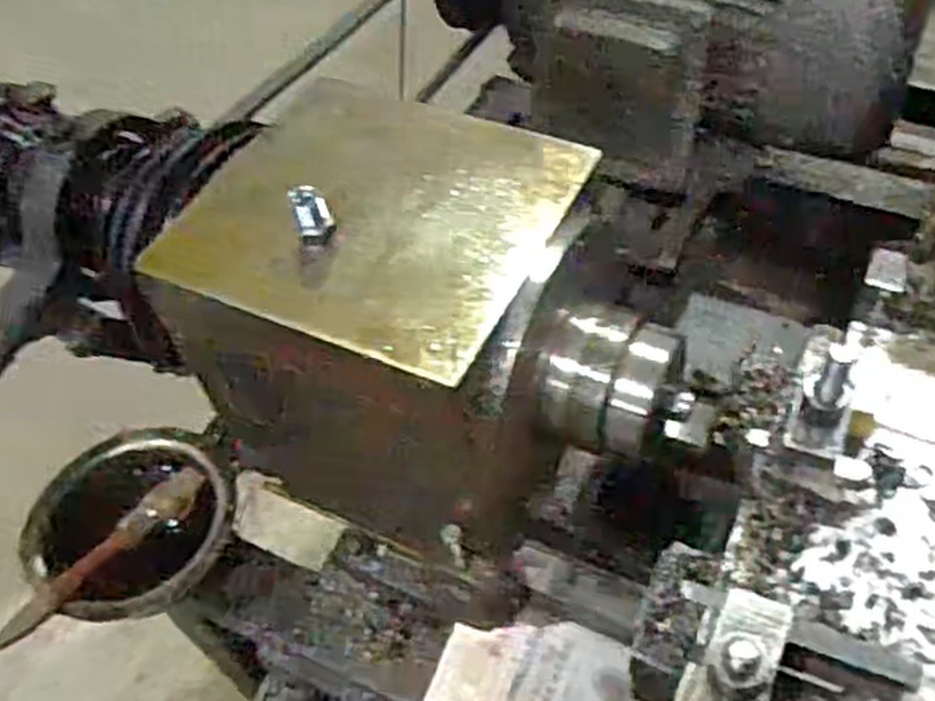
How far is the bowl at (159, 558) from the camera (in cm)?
61.4
